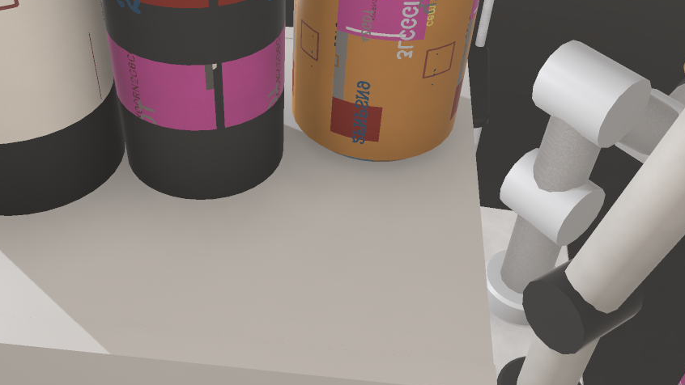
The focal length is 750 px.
Need depth of the spot at pixel [503, 226] from the camera. Report lengths in cm. Tell me briefly.
Around 102.7 cm.

What is the depth value of the spot at pixel [78, 116] (cm)? Tell me briefly.
Maybe 31.5 cm.

Could you estimate how much farther the spot at pixel [520, 162] is from the camera than the spot at pixel [120, 101] (cm)? Tell me briefly.
The spot at pixel [520, 162] sits 48.3 cm further back.

